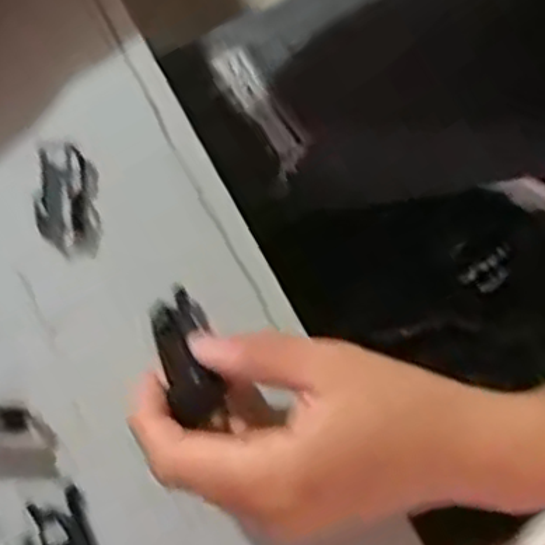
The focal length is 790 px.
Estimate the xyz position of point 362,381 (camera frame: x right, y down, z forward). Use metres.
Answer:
(0.033, 0.039, 0.291)

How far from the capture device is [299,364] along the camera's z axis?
293mm

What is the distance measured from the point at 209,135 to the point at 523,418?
0.254m

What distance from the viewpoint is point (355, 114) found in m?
0.473

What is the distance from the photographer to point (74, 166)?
353 mm

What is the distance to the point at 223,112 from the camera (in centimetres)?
46.8

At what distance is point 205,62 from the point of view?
0.486 meters

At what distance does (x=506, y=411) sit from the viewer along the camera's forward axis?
29.2 cm

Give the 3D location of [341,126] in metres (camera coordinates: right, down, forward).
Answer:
(0.042, -0.089, 0.475)

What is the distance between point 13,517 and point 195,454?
109 millimetres

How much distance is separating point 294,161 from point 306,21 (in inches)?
3.52

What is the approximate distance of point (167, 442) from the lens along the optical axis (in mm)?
277

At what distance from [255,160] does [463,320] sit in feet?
0.610

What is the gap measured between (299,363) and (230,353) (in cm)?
2.6

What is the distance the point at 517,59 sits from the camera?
1.510 feet

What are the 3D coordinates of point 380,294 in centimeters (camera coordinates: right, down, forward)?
(7.6, 1.5, 55.0)

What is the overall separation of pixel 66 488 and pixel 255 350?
10.5cm

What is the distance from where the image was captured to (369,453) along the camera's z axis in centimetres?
27.5
